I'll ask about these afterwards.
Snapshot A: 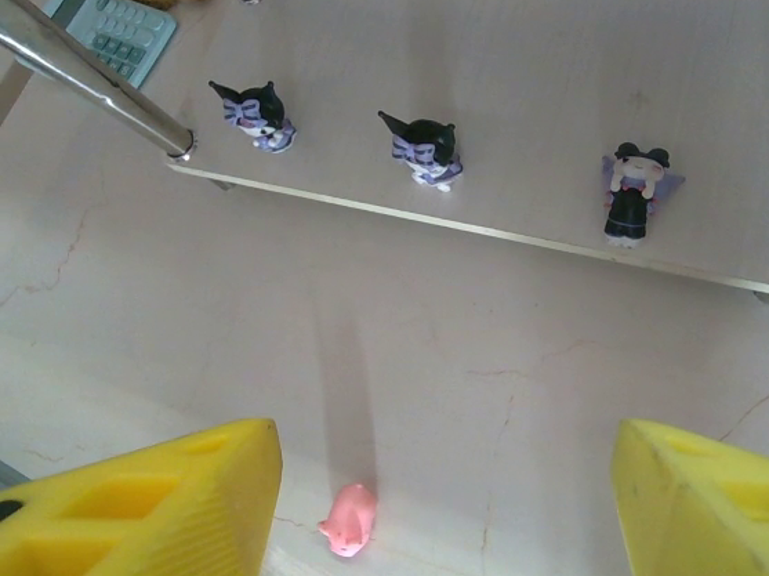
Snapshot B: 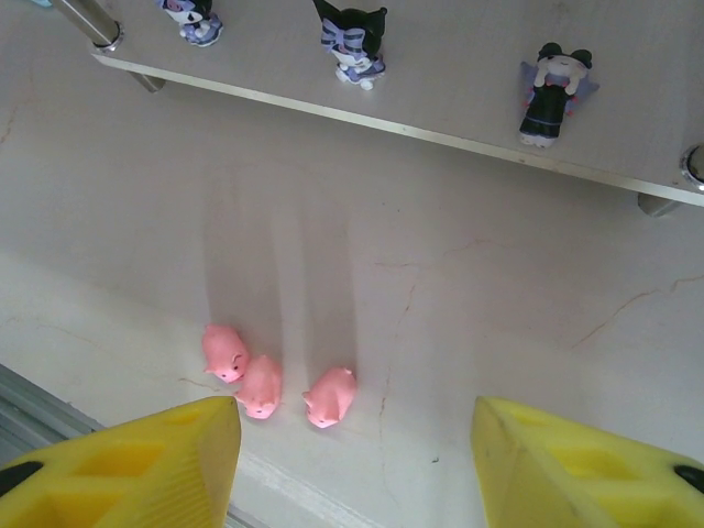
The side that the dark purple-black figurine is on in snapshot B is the left.
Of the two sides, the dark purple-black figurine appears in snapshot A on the right.
